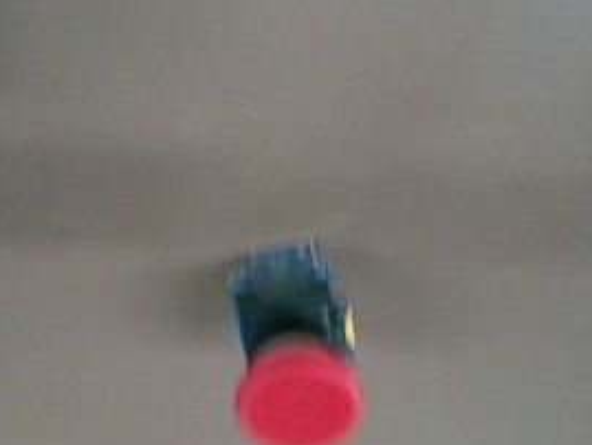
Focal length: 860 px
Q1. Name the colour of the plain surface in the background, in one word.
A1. Grey

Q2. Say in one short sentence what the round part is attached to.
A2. The round red part is attached to a dark blue-green body.

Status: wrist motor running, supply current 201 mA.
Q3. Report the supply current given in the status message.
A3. 201 mA

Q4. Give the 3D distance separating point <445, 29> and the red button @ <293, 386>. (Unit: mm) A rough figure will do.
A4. 125 mm

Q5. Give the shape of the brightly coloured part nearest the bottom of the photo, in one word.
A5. Round

